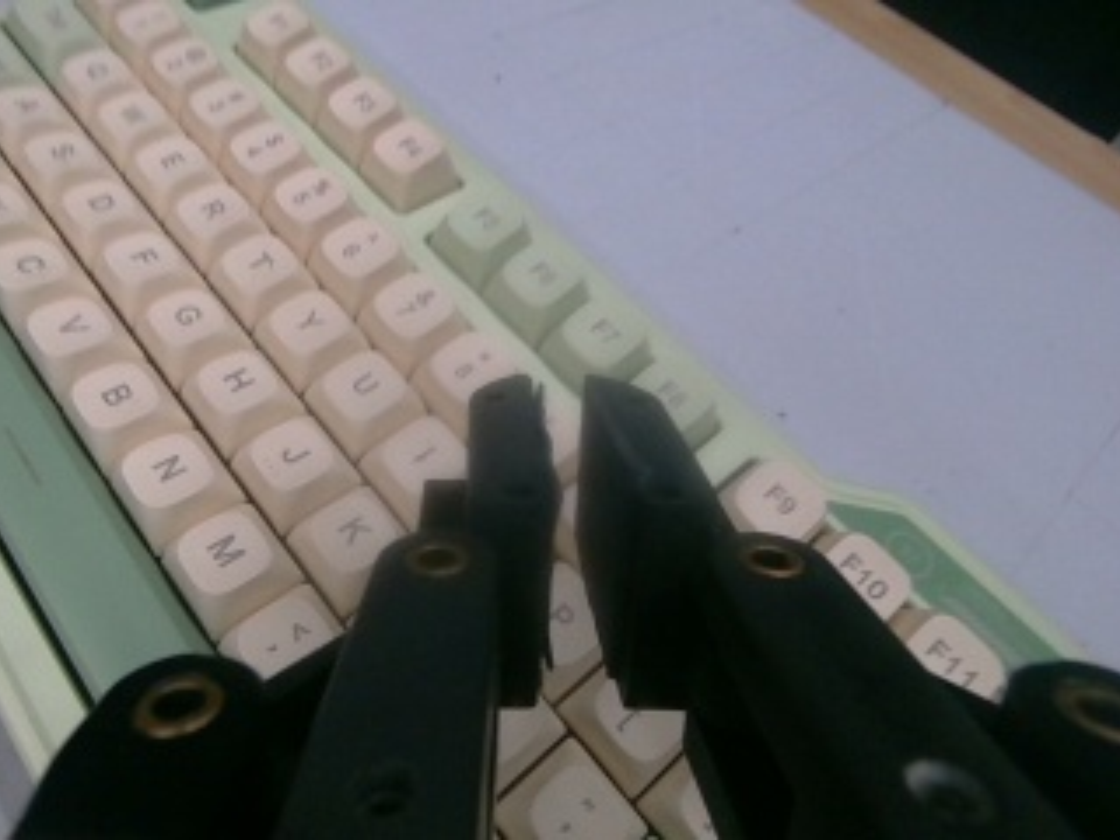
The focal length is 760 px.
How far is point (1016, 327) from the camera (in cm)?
24.3
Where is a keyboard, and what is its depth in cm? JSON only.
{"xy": [194, 404], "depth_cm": 14.3}
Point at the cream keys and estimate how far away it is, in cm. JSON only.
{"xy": [358, 400], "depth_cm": 14.5}
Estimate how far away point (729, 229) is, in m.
0.244
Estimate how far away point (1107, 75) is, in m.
1.264
